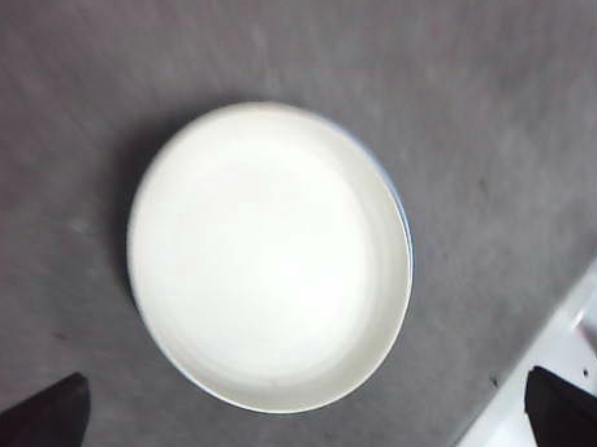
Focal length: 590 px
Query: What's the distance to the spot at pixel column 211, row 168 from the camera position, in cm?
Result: 40.0 cm or so.
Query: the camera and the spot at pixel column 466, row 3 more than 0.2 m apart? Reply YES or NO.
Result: YES.
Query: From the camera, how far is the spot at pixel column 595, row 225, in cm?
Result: That's 54.2 cm.
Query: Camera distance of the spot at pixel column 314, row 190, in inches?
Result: The camera is 17.0 in from the spot at pixel column 314, row 190.
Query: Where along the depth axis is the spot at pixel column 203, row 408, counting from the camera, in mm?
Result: About 391 mm.
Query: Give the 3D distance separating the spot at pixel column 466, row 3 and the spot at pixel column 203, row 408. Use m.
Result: About 0.402 m, straight-line.
